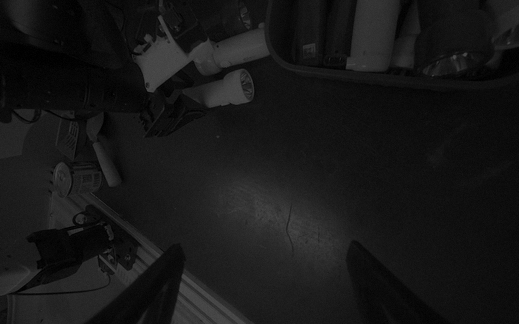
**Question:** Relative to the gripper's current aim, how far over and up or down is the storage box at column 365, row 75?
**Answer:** Right 10.3 cm, then up 7.4 cm.

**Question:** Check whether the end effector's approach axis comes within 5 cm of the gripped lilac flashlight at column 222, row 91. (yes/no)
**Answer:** No.

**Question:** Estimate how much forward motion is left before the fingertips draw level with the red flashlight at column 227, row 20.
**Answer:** 25.4 cm.

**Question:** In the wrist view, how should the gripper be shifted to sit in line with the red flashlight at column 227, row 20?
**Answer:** Left 4.8 cm, then up 13.5 cm.

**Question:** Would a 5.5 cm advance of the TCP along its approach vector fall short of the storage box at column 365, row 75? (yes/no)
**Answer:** Yes.

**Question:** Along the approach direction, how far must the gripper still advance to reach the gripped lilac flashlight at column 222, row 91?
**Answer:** 22.1 cm.

